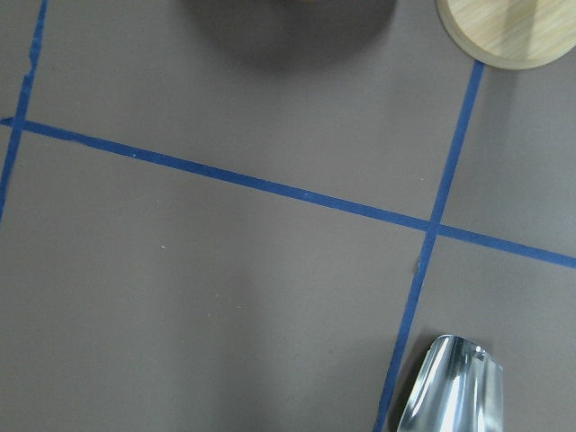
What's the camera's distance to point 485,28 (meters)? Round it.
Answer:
0.37 meters
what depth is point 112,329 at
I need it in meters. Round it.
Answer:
0.40 meters
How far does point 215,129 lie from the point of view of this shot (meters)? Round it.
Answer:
0.39 meters
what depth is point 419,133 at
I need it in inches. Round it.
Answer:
15 inches
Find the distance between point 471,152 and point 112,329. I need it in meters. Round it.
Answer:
0.38 meters
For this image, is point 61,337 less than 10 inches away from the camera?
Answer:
no
